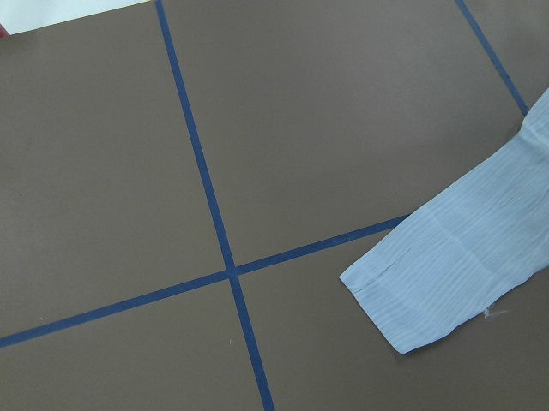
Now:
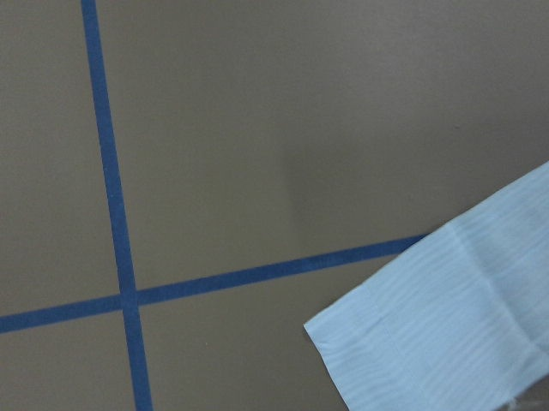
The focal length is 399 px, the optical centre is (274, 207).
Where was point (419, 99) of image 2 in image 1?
[392, 132]
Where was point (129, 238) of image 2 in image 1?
[227, 237]
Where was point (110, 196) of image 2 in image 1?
[213, 214]
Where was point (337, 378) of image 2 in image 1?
[365, 307]
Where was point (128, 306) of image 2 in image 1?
[231, 276]
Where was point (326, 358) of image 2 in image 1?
[355, 294]
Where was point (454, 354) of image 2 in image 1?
[440, 285]
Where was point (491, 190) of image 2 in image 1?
[450, 180]
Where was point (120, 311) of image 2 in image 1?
[227, 279]
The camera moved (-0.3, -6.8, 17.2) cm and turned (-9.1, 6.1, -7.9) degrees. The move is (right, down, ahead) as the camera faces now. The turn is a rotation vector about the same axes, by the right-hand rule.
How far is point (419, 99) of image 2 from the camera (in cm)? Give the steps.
Match in image 1: (392, 132)
Lens distortion: small
Corrected for the turn = (392, 132) rotated by (9.1, -6.1, 7.9) degrees = (364, 82)
Parallax in x = 364 - 419 = -55 px
Pixels from centre = 364 - 274 = 90 px
Depth = (focal length * move right - pixels from centre * move ahead) / parallax = (399 * (-0.3) - 90 * 17.2) / (-55) = (-119.7 - 1548) / (-55) = -1667.7 / (-55) = 30.3 cm
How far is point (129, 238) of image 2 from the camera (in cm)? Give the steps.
Match in image 1: (227, 237)
Lens distortion: small
Corrected for the turn = (227, 237) rotated by (9.1, -6.1, 7.9) degrees = (184, 164)
Parallax in y = 164 - 238 = -74 px
Pixels from centre = 164 - 207 = -43 px
Depth = (focal length * move down - pixels from centre * move ahead) / parallax = (399 * (-6.8) - (-43) * 17.2) / (-74) = (-2713.2 - (-739.6)) / (-74) = -1973.6 / (-74) = 26.7 cm
